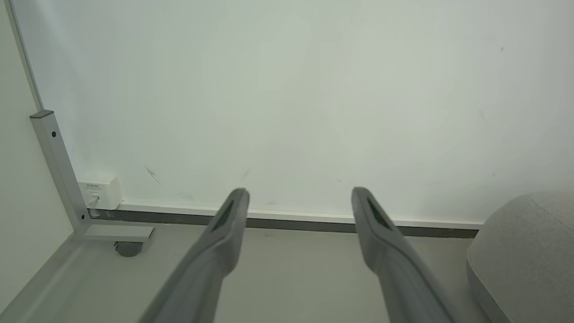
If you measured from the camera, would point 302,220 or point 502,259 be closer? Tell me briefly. point 502,259
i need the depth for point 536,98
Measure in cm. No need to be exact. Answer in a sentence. That's 64 cm.
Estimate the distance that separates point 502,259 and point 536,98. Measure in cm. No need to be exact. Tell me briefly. Close to 45 cm.
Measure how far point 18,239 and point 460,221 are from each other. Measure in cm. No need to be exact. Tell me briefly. Close to 116 cm.
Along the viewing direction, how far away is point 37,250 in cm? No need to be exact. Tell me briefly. Maybe 51 cm.
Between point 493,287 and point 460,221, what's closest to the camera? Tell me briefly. Closer: point 493,287
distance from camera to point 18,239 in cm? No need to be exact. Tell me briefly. Roughly 47 cm.
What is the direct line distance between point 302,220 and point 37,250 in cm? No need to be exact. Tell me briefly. ~64 cm
